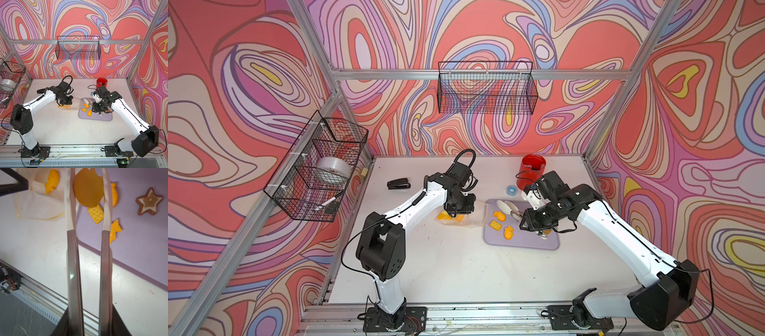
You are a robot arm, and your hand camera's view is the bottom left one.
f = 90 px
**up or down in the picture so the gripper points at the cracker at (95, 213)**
up

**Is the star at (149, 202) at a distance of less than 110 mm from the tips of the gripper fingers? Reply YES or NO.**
NO

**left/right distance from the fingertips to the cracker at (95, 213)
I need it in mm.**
right: 7 mm

